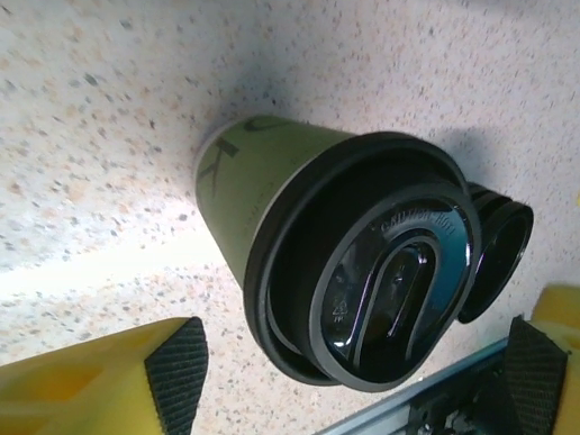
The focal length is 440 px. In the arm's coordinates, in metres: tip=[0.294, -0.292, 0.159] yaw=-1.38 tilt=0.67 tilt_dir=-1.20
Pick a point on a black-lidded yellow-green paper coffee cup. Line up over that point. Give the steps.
Black-lidded yellow-green paper coffee cup: at (346, 234)
Going straight down, the gripper lands at: (274, 266)
Gap right in the picture ≈ 0.015 m
Gap up in the picture ≈ 0.011 m
Picture right, in the arm's axes = (cos(yaw), sin(yaw)) = (cos(-1.38), sin(-1.38)) = (0.190, -0.982)
Picture up, in the arm's axes = (-sin(yaw), cos(yaw)) = (0.982, 0.190)
Move = gap right · picture right + gap up · picture up = 0.015 · (0.190, -0.982) + 0.011 · (0.982, 0.190) = (0.014, -0.013) m
New position = tip + move = (0.294, -0.292) + (0.014, -0.013) = (0.308, -0.305) m
Distance to move = √(0.014² + (-0.013)²) = 0.019 m
Lined up already (within 0.02 m)? 0.019 < 0.02, so yes
